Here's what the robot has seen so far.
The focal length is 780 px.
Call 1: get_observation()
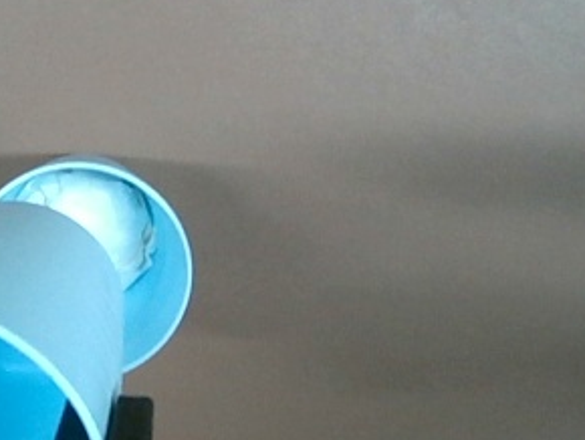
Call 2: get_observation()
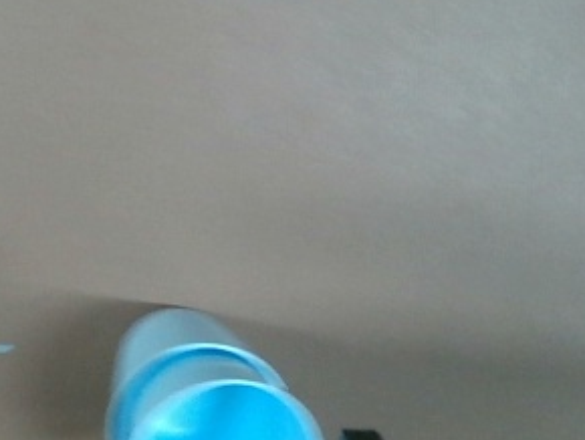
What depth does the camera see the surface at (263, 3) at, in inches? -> 15.3 inches
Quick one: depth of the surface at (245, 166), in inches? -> 15.9 inches
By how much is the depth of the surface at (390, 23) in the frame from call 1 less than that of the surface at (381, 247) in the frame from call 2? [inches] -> 3.7 inches
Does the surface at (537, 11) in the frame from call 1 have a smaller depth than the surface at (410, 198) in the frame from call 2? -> Yes
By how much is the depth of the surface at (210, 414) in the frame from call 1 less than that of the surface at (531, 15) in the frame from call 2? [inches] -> 2.6 inches
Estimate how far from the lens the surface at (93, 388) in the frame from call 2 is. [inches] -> 15.9 inches
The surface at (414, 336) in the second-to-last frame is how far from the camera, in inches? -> 14.8 inches
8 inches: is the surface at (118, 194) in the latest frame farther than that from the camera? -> Yes
